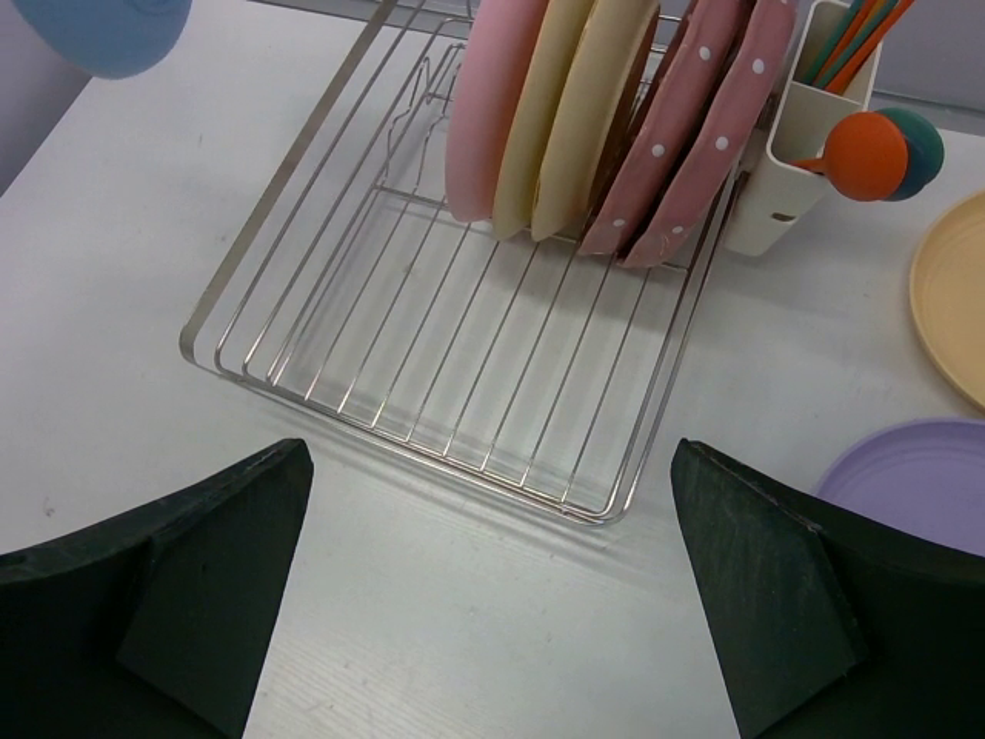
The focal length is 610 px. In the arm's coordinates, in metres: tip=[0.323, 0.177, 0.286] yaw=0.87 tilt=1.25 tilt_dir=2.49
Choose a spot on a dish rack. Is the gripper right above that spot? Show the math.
Dish rack: pixel (508, 365)
Spot straight below the gripper: (563, 558)
Error right in the picture ≈ -0.035 m
Error up in the picture ≈ 0.141 m
Picture right, in the arm's axes = (cos(yaw), sin(yaw)) = (cos(0.87), sin(0.87)) = (0.645, 0.764)
Picture up, in the arm's axes = (-sin(yaw), cos(yaw)) = (-0.764, 0.645)
Move = error right * picture right + error up * picture up = -0.035 * (0.645, 0.764) + 0.141 * (-0.764, 0.645) = (-0.130, 0.064) m
New position = tip + move = (0.323, 0.177) + (-0.130, 0.064) = (0.193, 0.241) m
Distance to move = sqrt((-0.130)^2 + 0.064^2) = 0.145 m
Lined up (within 0.02 m)? 0.145 >= 0.02, so no
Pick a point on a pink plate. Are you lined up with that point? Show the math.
Pink plate: pixel (508, 23)
Spot straight below the gripper: (563, 558)
Error right in the picture ≈ -0.004 m
Error up in the picture ≈ 0.259 m
Picture right, in the arm's axes = (cos(yaw), sin(yaw)) = (cos(0.87), sin(0.87)) = (0.645, 0.764)
Picture up, in the arm's axes = (-sin(yaw), cos(yaw)) = (-0.764, 0.645)
Move = error right * picture right + error up * picture up = -0.004 * (0.645, 0.764) + 0.259 * (-0.764, 0.645) = (-0.200, 0.164) m
New position = tip + move = (0.323, 0.177) + (-0.200, 0.164) = (0.123, 0.341) m
Distance to move = sqrt((-0.200)^2 + 0.164^2) = 0.259 m
Lined up (within 0.02 m)? 0.259 >= 0.02, so no
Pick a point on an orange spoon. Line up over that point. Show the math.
Orange spoon: pixel (864, 160)
Spot straight below the gripper: (563, 558)
Error right in the picture ≈ 0.156 m
Error up in the picture ≈ 0.152 m
Picture right, in the arm's axes = (cos(yaw), sin(yaw)) = (cos(0.87), sin(0.87)) = (0.645, 0.764)
Picture up, in the arm's axes = (-sin(yaw), cos(yaw)) = (-0.764, 0.645)
Move = error right * picture right + error up * picture up = 0.156 * (0.645, 0.764) + 0.152 * (-0.764, 0.645) = (-0.016, 0.217) m
New position = tip + move = (0.323, 0.177) + (-0.016, 0.217) = (0.307, 0.394) m
Distance to move = sqrt((-0.016)^2 + 0.217^2) = 0.218 m
Lined up before the move (within 0.02 m)? 0.218 >= 0.02, so no
